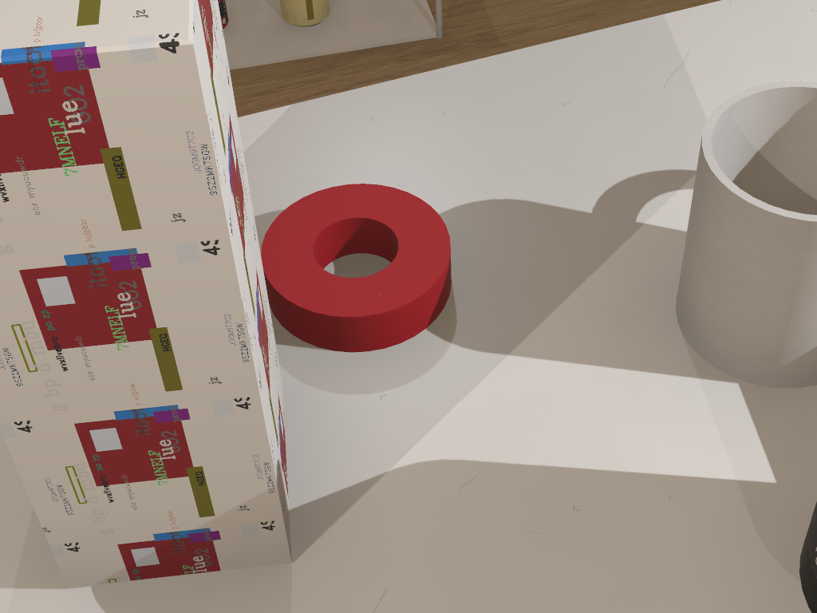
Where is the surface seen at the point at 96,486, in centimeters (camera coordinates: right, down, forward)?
(-9.0, 5.2, 38.4)

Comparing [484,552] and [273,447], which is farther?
[484,552]

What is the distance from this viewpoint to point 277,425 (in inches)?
16.64

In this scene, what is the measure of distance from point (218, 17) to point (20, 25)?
7.9 centimetres

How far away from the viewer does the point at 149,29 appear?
11.06 inches

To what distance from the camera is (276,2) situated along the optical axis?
226.3cm

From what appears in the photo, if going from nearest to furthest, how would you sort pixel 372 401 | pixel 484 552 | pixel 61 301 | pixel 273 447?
pixel 61 301, pixel 273 447, pixel 484 552, pixel 372 401

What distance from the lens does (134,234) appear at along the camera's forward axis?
31.5 cm

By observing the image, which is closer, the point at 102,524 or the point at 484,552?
the point at 102,524

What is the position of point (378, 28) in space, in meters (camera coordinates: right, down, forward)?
(-0.049, -0.459, 2.201)

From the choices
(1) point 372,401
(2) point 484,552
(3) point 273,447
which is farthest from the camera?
(1) point 372,401

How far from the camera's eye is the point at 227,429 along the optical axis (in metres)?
0.372

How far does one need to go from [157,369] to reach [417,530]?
0.120m

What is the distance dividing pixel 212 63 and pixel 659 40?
0.334 metres

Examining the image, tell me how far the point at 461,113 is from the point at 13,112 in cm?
31.2

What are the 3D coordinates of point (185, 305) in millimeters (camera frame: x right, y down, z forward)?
(-56, 0, 334)

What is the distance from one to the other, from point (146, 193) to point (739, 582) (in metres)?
0.225

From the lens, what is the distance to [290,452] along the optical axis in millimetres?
455

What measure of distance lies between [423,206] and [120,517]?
0.177m

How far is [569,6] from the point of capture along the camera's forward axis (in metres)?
2.232

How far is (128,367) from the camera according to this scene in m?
0.349

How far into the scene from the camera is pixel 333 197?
51.4 cm
